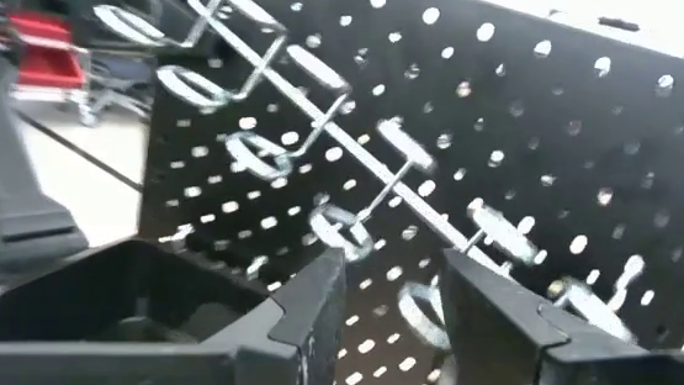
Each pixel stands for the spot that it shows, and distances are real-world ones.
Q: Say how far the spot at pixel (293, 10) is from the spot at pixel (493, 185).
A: 13.3 cm
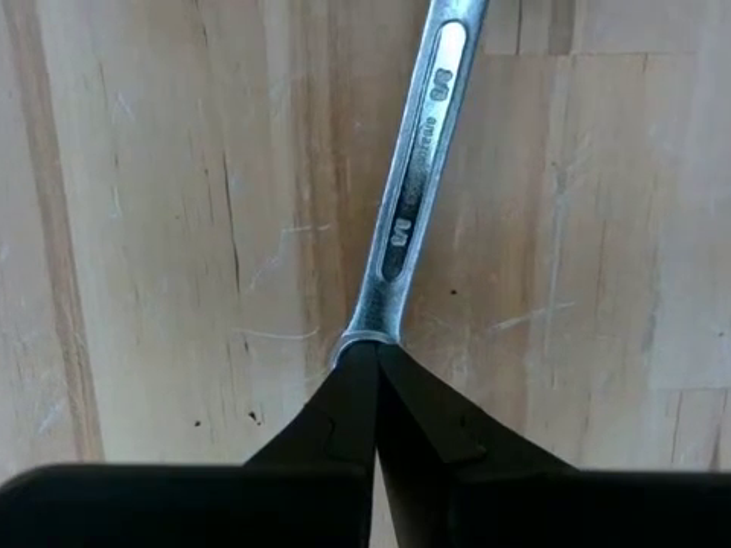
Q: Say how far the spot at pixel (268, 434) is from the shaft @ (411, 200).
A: 6.2 cm
